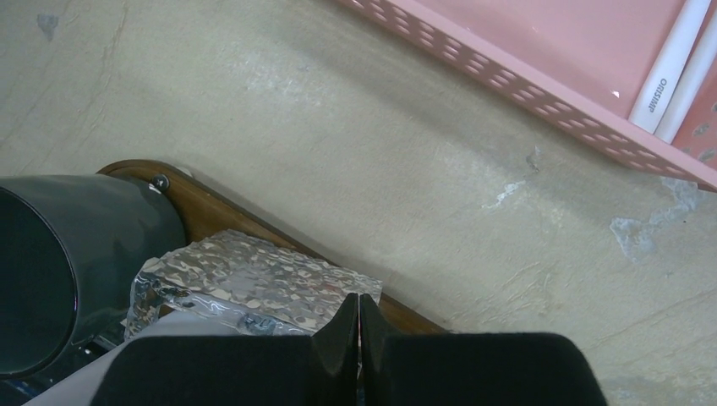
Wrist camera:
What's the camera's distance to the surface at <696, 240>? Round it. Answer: 22 cm
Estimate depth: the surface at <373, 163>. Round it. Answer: 24 cm
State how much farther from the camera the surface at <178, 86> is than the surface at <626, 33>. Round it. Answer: 4 cm
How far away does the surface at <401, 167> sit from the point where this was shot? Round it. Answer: 24 cm
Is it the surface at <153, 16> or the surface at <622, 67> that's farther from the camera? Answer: the surface at <153, 16>
